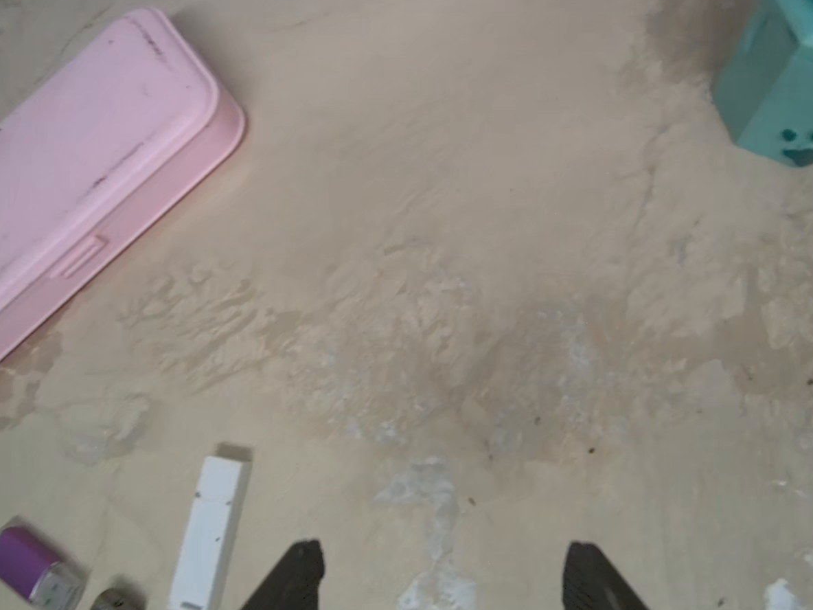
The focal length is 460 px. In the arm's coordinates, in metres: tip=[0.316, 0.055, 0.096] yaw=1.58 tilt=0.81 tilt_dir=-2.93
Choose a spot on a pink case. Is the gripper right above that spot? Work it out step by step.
Pink case: at (35, 209)
Spot straight below the gripper: (490, 532)
Offset right in the picture ≈ -0.209 m
Offset up in the picture ≈ 0.129 m
Picture right, in the arm's axes = (cos(yaw), sin(yaw)) = (cos(1.58), sin(1.58)) = (-0.009, 1.000)
Picture up, in the arm's axes = (-sin(yaw), cos(yaw)) = (-1.000, -0.009)
Move = offset right * picture right + offset up * picture up = -0.209 * (-0.009, 1.000) + 0.129 * (-1.000, -0.009) = (-0.127, -0.210) m
New position = tip + move = (0.316, 0.055) + (-0.127, -0.210) = (0.189, -0.155) m
Distance to move = sqrt((-0.127)^2 + (-0.210)^2) = 0.245 m
Lined up (within 0.02 m)? 0.245 >= 0.02, so no
